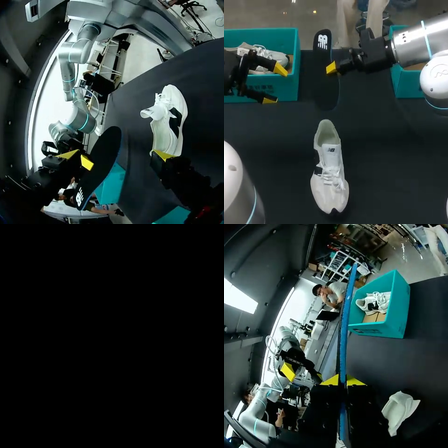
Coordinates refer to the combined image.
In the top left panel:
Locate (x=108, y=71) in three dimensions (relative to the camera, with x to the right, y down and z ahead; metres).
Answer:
(-0.140, -1.507, 3.468)

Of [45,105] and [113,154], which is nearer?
[113,154]

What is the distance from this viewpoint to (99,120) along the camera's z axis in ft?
11.33

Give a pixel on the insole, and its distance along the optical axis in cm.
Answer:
(100,163), 19.7 cm

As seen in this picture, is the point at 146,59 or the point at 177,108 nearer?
the point at 177,108

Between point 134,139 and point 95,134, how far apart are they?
115.57 inches

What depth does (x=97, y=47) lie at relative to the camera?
3.51 m

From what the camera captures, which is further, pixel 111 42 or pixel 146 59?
pixel 111 42

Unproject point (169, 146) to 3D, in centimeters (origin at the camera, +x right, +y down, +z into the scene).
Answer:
(17.9, 10.7, 25.6)

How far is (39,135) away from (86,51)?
11.039 feet

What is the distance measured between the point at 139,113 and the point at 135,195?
1.605 ft

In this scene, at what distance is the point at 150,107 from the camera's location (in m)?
0.30

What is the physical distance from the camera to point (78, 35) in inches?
16.78

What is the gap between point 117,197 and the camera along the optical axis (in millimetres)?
499

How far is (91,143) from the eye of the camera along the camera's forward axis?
3.28 meters

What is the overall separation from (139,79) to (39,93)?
3377 millimetres

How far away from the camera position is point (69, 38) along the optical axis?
305.2cm

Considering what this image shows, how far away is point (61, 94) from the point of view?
2.98m
